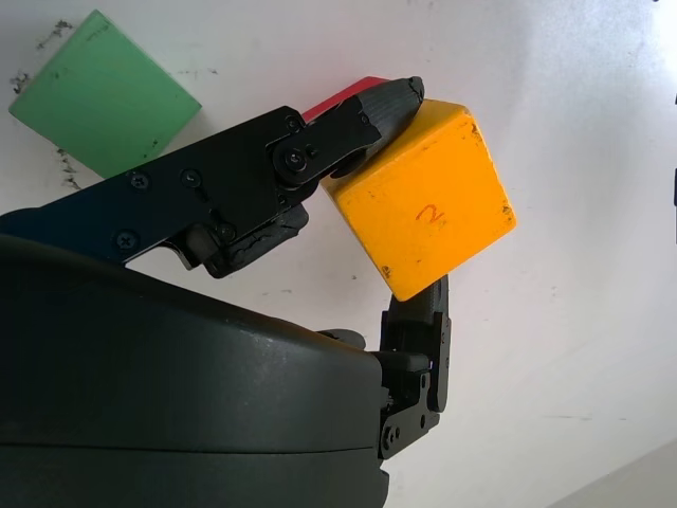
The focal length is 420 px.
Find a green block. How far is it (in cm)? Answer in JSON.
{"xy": [102, 101], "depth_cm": 15.2}
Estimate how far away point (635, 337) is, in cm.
50.2
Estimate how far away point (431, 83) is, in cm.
25.4
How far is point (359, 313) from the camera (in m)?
0.314
